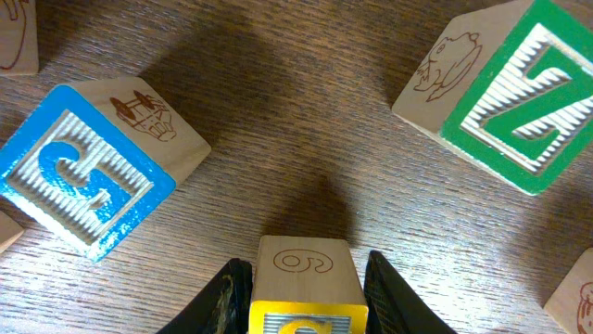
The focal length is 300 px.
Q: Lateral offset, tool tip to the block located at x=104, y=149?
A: left: 39 millimeters
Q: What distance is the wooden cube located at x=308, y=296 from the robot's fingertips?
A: 21 millimeters
